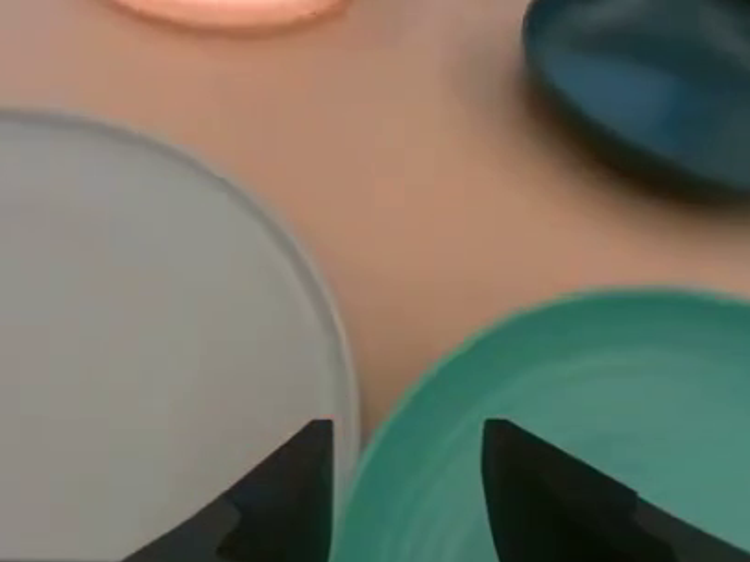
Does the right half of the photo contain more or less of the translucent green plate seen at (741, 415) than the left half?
more

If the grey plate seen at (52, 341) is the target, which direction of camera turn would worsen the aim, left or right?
right

